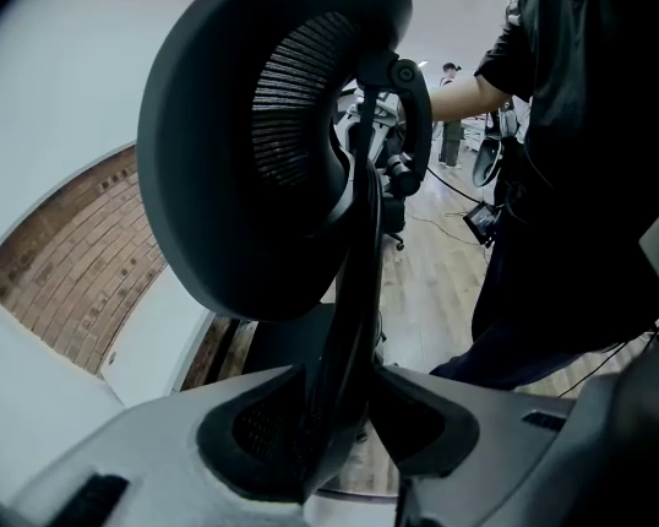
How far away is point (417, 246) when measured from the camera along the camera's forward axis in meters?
1.532

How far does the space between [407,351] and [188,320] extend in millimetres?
1068

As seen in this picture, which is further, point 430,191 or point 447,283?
point 430,191

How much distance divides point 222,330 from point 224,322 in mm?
63

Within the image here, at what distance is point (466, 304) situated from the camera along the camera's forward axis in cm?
103.3

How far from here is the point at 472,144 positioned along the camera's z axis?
10.683 ft

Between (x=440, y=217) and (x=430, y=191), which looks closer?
(x=440, y=217)

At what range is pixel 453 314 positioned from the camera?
1.014m

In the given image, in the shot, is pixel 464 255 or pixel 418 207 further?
pixel 418 207

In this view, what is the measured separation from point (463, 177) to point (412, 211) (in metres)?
1.398

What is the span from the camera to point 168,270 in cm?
83.5

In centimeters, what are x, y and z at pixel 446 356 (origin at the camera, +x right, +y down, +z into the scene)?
(65.8, 51.8, 85.9)

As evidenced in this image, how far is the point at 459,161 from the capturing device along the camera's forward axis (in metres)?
2.871

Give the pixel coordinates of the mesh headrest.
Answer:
(263,150)

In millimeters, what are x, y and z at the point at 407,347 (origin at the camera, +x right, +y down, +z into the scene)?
(455, 491, 968)

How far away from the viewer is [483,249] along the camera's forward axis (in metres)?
1.322

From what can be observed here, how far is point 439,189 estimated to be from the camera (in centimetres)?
221.5

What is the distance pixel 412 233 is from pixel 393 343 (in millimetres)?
1104
